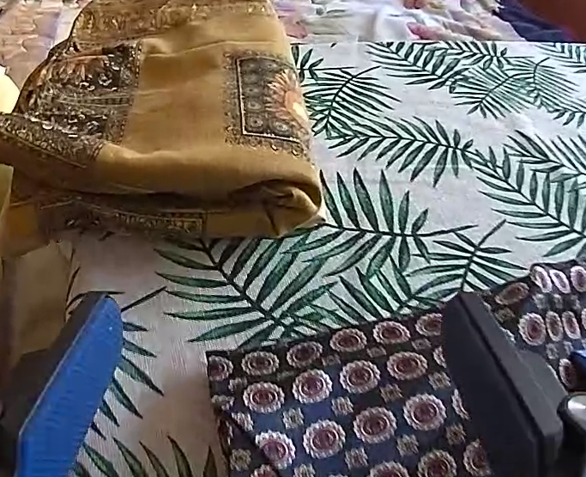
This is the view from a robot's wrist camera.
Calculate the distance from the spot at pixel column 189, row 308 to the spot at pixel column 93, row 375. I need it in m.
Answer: Around 0.150m.
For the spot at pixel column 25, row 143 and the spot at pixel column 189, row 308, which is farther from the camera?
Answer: The spot at pixel column 189, row 308.
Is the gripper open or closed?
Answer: The gripper is open, with its two jaws spread wide apart.
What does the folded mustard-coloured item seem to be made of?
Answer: Woven fabric
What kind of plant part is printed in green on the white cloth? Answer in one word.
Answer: Leaves
